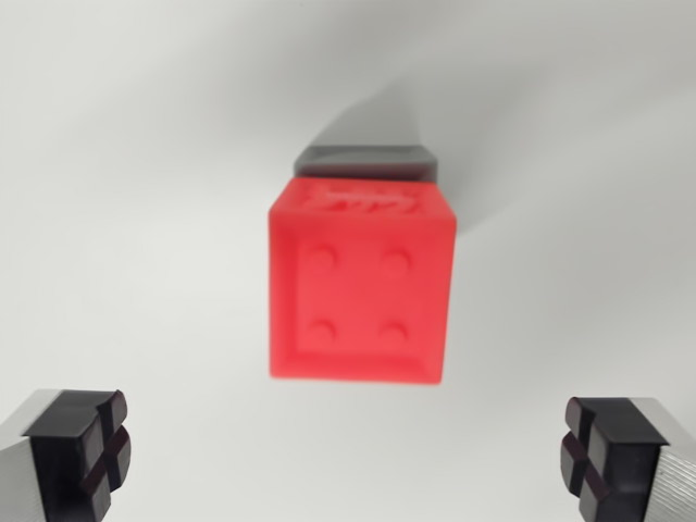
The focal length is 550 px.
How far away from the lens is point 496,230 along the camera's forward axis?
267mm

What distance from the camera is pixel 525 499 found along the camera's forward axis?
1.028 ft

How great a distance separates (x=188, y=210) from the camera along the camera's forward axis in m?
0.267

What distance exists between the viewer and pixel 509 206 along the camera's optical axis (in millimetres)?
263

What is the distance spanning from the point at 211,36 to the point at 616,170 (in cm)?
19.3

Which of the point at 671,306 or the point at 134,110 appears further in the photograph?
the point at 671,306

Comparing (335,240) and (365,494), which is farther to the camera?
(365,494)

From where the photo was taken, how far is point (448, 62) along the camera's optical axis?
0.245 m

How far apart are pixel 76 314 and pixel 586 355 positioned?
0.263m

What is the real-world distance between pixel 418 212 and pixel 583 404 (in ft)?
0.254

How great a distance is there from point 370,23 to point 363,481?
238mm

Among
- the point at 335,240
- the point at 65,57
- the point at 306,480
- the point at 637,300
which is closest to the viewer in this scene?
the point at 335,240

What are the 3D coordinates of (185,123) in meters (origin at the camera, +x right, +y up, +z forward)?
(-0.079, 0.064, 0.255)

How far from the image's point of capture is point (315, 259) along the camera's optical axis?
164 mm

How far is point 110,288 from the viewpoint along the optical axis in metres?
0.280

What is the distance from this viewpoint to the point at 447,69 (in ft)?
0.806

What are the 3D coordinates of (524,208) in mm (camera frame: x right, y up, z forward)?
(80, 26, 263)

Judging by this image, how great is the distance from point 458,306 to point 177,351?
0.148 metres

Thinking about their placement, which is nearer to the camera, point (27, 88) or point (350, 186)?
point (350, 186)

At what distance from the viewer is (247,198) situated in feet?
0.868

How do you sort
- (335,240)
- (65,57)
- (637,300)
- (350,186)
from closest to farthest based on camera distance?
(335,240)
(350,186)
(65,57)
(637,300)

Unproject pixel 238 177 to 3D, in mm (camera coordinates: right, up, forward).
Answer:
(-56, 40, 262)

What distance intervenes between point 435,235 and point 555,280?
0.137 metres
